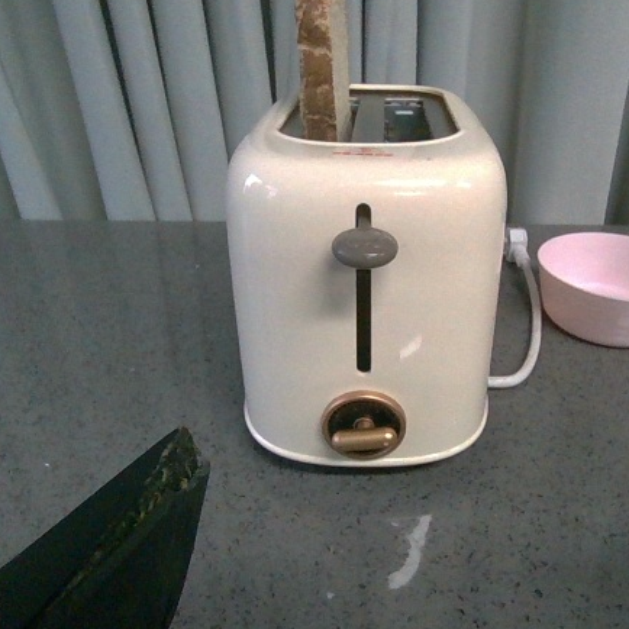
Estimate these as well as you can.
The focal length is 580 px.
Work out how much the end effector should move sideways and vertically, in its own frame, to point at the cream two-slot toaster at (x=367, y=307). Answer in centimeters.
1.4 to the left, 5.2 down
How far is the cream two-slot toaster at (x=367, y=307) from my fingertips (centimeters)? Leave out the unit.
14.2
